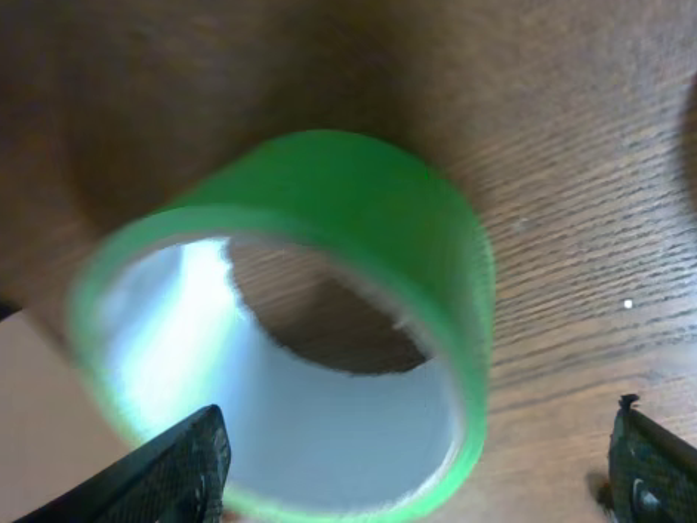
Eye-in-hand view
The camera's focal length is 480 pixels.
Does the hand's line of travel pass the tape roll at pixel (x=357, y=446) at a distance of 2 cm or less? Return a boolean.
false
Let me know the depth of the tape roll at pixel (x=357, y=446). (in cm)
13.7
